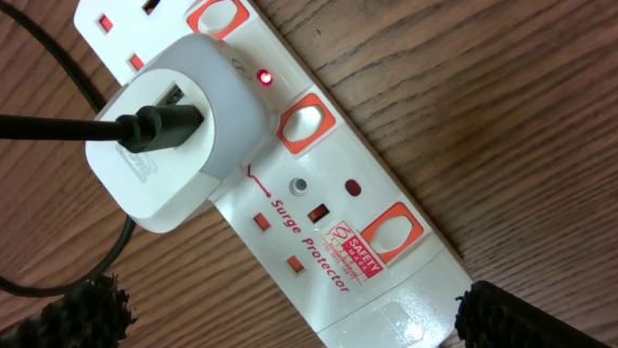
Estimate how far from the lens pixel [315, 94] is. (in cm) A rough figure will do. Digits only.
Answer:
13
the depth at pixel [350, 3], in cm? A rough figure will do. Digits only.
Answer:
15
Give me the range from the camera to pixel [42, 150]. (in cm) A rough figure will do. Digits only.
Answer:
20
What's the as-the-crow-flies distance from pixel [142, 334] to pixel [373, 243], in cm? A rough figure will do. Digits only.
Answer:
16
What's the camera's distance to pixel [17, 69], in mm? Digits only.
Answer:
191
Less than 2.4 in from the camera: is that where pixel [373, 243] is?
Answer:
No
